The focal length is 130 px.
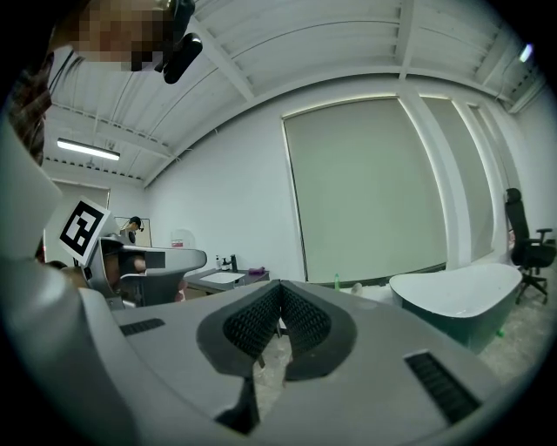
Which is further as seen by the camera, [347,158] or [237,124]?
[237,124]

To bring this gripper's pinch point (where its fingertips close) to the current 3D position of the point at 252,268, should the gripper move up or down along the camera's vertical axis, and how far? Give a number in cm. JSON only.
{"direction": "down", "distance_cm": 44.6}

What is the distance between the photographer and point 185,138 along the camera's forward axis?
183.5 centimetres

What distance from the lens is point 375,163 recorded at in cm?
109.0

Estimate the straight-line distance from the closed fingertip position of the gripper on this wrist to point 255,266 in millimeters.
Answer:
1349

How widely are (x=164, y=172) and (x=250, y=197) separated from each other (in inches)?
111.06

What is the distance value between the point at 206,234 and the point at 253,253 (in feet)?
2.65

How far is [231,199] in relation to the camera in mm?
1520

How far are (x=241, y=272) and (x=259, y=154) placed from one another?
1.32 meters

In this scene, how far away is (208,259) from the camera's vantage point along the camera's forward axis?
165.5 cm

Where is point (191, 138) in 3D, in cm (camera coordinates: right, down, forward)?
(-146.9, -137.6, 175.7)

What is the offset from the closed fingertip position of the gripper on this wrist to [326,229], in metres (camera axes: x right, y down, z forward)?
(0.491, 0.044, 1.161)

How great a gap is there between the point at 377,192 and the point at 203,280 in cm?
190.1

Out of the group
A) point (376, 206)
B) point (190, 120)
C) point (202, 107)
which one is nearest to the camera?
point (376, 206)

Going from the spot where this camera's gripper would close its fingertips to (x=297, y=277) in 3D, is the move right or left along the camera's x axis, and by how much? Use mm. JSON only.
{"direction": "right", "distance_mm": 185}

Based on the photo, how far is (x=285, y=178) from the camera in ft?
4.17

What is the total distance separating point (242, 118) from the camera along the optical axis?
1.55 metres

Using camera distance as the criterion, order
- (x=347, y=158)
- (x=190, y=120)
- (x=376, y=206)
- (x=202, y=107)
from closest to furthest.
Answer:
(x=376, y=206)
(x=347, y=158)
(x=202, y=107)
(x=190, y=120)

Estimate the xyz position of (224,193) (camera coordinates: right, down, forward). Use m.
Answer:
(-0.689, -0.331, 1.578)

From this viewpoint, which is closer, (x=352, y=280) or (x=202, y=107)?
(x=352, y=280)

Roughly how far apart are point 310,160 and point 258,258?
3.913 feet

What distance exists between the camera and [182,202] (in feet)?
6.52

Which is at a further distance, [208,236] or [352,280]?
[208,236]

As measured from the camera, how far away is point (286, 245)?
1.24 metres

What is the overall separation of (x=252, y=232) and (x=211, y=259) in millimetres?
797

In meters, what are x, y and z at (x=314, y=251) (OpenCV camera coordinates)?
(0.372, 0.324, 1.306)

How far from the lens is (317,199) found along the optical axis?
4.310ft
